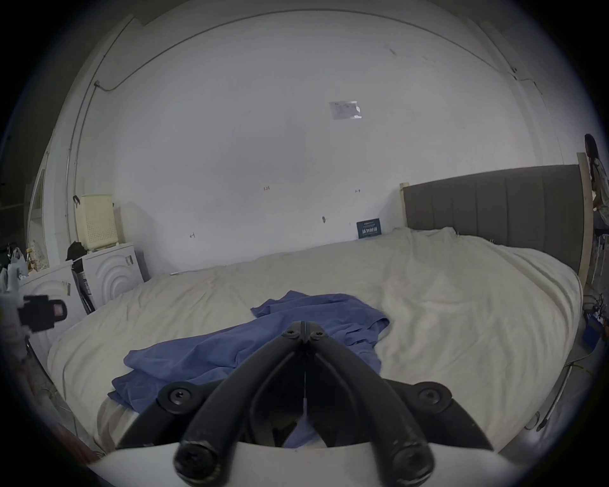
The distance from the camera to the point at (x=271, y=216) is 119.4 cm.
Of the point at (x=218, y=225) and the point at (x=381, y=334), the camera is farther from the point at (x=218, y=225).
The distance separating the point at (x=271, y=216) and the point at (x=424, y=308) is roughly 104.9 cm.
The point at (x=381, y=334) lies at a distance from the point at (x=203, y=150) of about 148.5 cm.
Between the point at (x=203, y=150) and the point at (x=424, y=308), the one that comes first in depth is the point at (x=424, y=308).
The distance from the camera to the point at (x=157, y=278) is 105.0 cm.
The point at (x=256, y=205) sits 118.0 cm from the camera.
